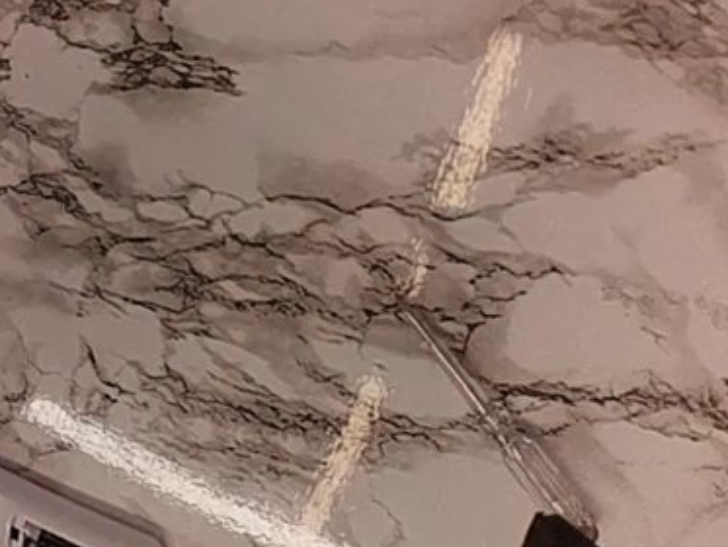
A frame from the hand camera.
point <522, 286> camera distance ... 26.4 cm
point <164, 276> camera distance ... 28.2 cm
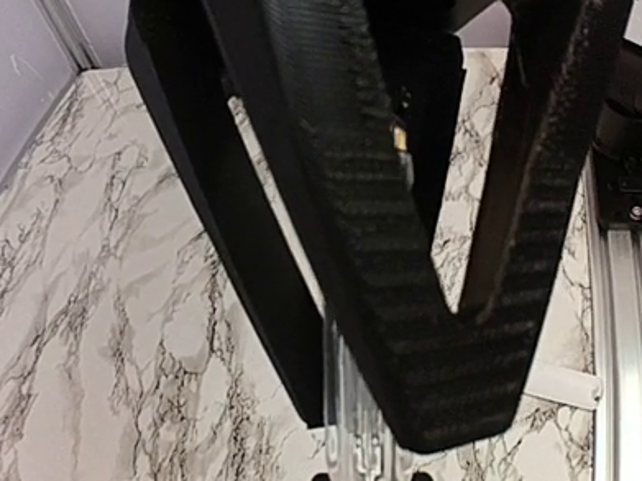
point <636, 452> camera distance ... 33.1 cm
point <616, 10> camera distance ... 5.9 cm
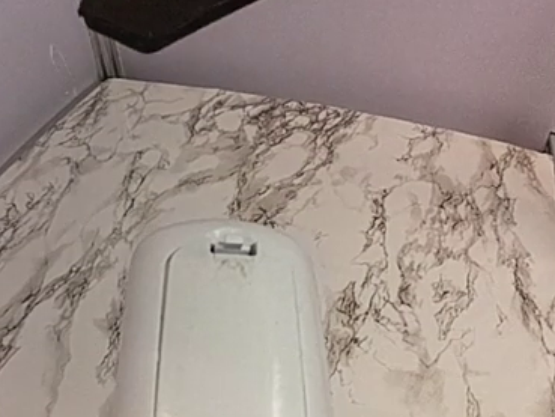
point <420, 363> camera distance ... 40.8 cm
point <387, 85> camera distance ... 71.2 cm
